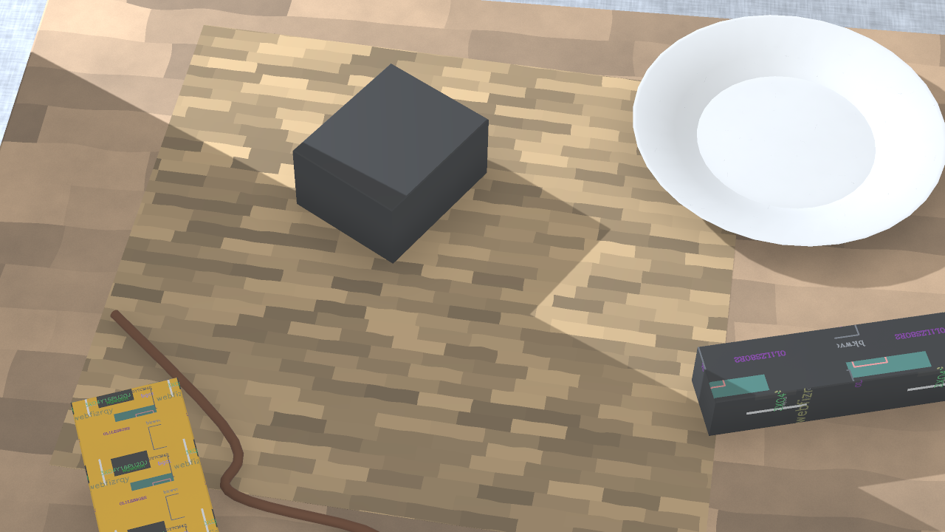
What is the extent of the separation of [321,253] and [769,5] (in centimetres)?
163.1

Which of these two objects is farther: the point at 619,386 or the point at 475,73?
the point at 475,73

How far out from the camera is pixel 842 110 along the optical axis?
1.493 meters

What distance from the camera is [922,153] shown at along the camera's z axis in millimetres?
1450

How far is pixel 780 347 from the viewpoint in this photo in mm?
1307

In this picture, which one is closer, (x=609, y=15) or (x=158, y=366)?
(x=158, y=366)

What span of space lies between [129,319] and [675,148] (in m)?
0.417

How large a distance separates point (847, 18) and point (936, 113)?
1.445 m

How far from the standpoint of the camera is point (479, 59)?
60.06 inches

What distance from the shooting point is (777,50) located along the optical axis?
152.1cm

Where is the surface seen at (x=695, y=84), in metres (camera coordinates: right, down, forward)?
(0.169, -0.138, 1.499)

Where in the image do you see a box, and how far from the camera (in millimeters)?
[391, 162], 1379 millimeters

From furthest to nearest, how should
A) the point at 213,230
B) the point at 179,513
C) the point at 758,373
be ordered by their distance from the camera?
the point at 213,230 > the point at 758,373 > the point at 179,513

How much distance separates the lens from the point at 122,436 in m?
1.193

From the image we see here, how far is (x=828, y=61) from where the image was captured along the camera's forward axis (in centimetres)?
151.5

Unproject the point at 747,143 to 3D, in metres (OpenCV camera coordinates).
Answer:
(0.205, -0.091, 1.470)

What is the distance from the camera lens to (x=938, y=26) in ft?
9.421

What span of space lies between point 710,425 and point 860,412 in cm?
10.5
